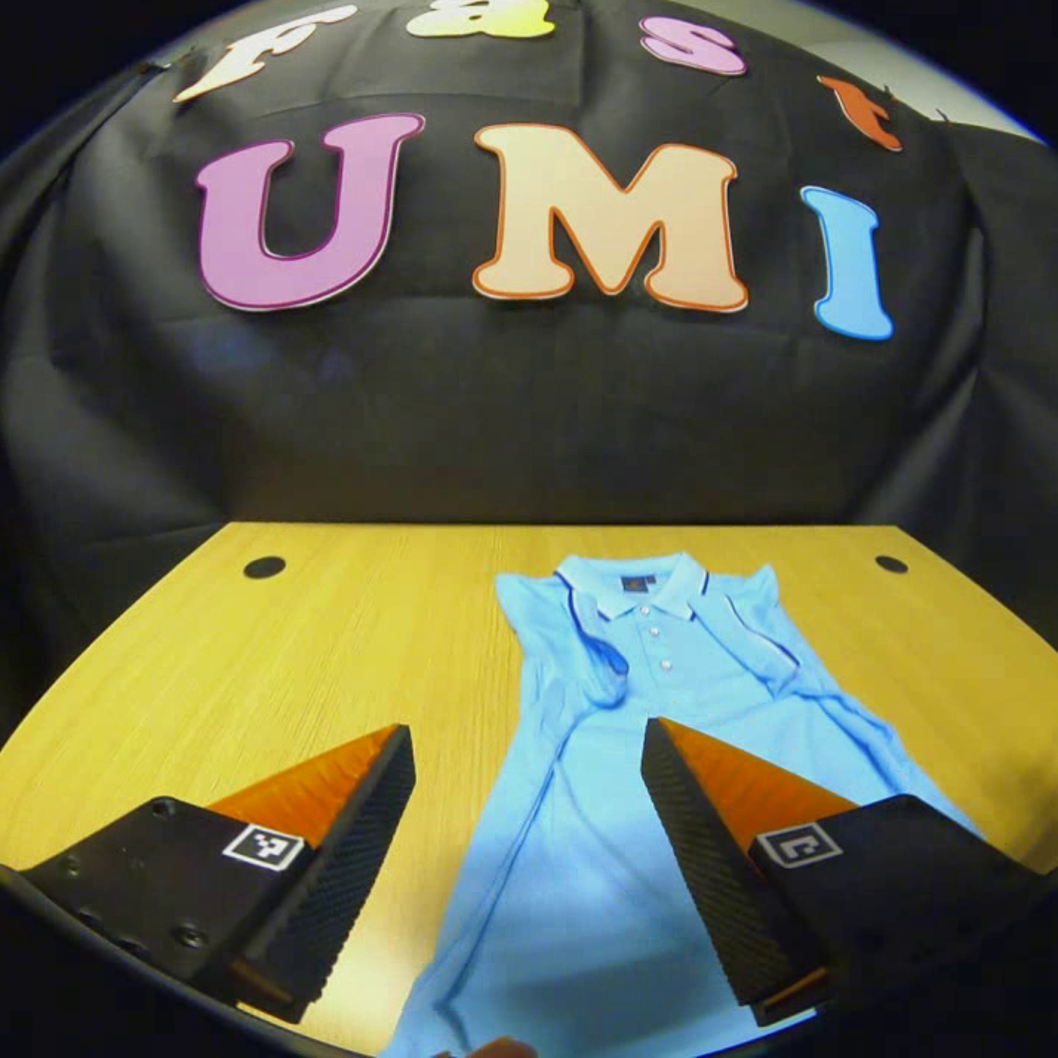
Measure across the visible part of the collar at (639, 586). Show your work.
Real span ≈ 14.1 cm
Edge pixels: (569, 586), (706, 586)
Apparent span = 706 - 569 = 137 px
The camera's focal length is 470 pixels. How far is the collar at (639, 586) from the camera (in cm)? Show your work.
Distance = focal length * real span / apparent span = 470 * 14.1 / 137 = 48.4 cm
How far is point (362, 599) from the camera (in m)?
0.442
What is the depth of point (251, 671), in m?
0.329
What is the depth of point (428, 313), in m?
0.476
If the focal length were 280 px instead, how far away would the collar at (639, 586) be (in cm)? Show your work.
Distance = focal length * real span / apparent span = 280 * 14.1 / 137 = 28.8 cm
